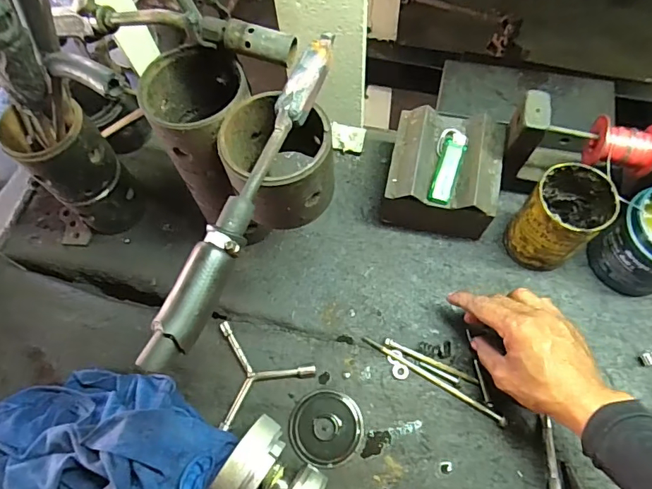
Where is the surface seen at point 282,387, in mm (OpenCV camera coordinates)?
(-48, 157, 510)

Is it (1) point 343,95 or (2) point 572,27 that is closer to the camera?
(1) point 343,95

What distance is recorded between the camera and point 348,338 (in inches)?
20.67

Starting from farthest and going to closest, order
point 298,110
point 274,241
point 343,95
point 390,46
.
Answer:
point 390,46 > point 343,95 > point 274,241 > point 298,110

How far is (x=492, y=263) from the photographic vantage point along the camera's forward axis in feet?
1.81

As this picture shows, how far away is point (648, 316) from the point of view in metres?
0.52

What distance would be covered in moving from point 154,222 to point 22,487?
1.068 ft

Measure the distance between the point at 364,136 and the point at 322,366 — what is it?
29.7 cm

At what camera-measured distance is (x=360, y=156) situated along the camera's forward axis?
615 mm

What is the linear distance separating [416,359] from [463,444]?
9.5 centimetres

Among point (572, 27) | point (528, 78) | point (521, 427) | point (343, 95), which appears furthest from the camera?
point (572, 27)

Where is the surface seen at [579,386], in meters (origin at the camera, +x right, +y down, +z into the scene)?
(0.213, 0.119, 0.390)

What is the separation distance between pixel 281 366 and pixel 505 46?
39.00 inches

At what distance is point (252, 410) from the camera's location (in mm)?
507

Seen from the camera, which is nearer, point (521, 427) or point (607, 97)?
point (521, 427)

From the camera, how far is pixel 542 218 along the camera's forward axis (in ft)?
1.51

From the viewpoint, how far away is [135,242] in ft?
1.99

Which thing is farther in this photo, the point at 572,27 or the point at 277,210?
the point at 572,27

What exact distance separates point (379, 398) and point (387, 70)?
0.92 meters

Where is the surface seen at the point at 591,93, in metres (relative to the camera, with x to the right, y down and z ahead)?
(0.479, -0.272, 0.838)

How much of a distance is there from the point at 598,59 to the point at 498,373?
1.61m

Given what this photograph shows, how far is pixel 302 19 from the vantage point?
648 mm

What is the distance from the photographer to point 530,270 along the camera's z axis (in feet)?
1.79
